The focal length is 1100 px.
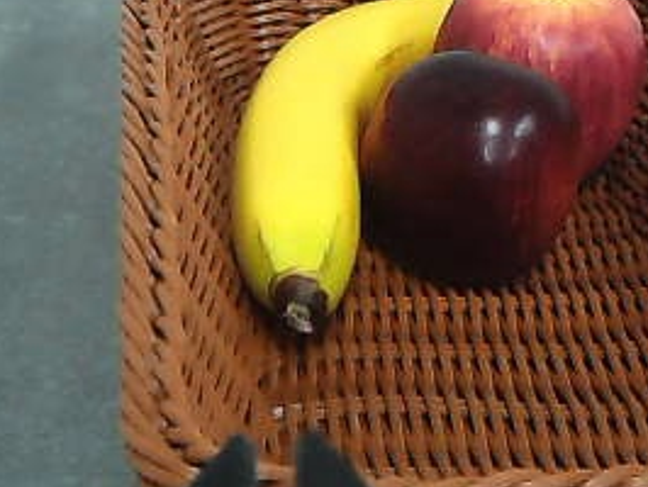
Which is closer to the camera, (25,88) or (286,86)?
(286,86)

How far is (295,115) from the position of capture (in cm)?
33.7

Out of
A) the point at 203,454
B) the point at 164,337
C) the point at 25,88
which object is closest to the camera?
the point at 203,454

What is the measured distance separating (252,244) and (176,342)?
0.073m

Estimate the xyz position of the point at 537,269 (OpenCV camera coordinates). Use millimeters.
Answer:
(67, 8, 353)

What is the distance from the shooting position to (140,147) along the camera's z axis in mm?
295

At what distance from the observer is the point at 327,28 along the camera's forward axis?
39.0cm

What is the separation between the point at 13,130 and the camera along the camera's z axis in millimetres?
423

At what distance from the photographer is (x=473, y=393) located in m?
0.303

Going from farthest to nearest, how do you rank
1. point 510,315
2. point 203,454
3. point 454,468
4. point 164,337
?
point 510,315 > point 454,468 > point 164,337 > point 203,454

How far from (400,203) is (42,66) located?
214mm

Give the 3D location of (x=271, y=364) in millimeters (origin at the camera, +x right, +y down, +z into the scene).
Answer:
(-14, 33, 305)

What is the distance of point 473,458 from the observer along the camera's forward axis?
286 millimetres

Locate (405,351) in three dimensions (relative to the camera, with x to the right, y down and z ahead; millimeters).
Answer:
(23, 31, 315)

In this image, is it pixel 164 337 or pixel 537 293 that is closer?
pixel 164 337

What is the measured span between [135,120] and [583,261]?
151 mm

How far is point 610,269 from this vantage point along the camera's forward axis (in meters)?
0.355

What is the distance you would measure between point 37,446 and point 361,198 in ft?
0.398

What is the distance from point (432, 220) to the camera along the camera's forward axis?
31.8 cm

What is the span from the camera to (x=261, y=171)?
315 millimetres

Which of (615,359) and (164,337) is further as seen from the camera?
(615,359)

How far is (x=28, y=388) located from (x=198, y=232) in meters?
0.066

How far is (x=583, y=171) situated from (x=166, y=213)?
16.0 cm
